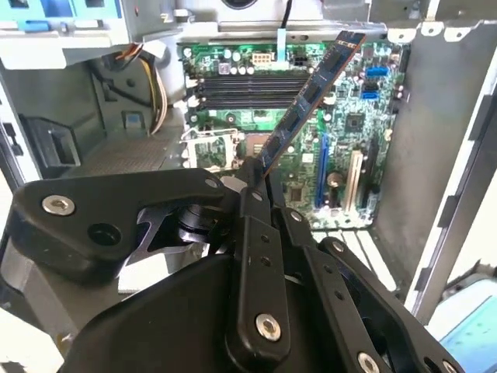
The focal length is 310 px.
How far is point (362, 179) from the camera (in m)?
0.40
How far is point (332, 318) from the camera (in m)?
0.07
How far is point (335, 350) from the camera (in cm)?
6.5
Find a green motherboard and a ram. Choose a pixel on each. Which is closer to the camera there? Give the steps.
Green motherboard: at (345, 125), depth: about 36.6 cm
Ram: at (307, 102), depth: about 14.4 cm
Depths: 14.4 < 36.6
Answer: ram
